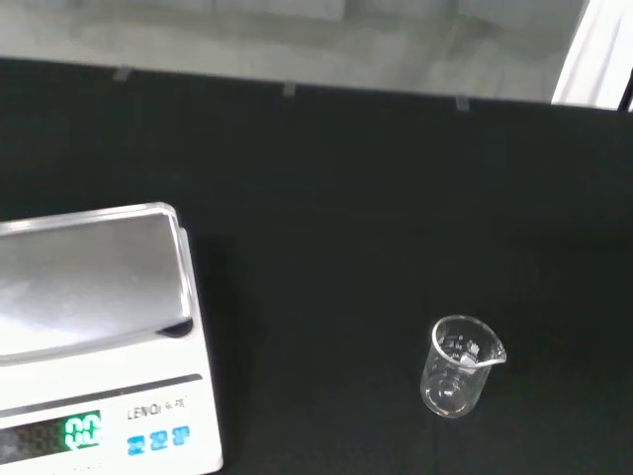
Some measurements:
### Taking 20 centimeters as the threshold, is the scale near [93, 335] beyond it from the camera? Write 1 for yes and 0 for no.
1

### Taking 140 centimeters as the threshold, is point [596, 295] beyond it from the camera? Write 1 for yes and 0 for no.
0

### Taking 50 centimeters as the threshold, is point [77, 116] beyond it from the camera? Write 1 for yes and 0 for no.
1

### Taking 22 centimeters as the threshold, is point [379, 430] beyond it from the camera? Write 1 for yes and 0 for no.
1

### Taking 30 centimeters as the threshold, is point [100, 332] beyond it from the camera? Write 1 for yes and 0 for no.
1

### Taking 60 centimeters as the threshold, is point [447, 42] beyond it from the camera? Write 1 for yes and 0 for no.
1

